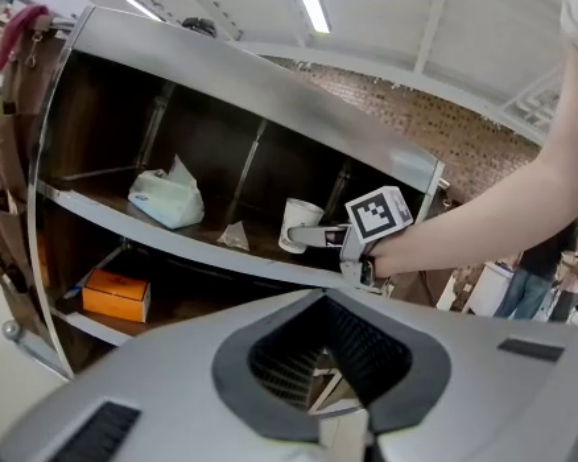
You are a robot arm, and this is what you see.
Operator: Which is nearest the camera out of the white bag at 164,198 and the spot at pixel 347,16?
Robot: The white bag at 164,198
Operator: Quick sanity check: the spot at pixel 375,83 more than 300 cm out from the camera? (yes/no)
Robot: No
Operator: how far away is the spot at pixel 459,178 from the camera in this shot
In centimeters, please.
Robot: Around 175.0 cm
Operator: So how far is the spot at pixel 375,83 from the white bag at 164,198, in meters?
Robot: Around 2.645 m
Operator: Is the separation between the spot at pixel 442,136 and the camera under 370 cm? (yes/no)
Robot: Yes
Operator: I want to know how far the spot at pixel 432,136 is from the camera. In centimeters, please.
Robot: Around 177.7 cm
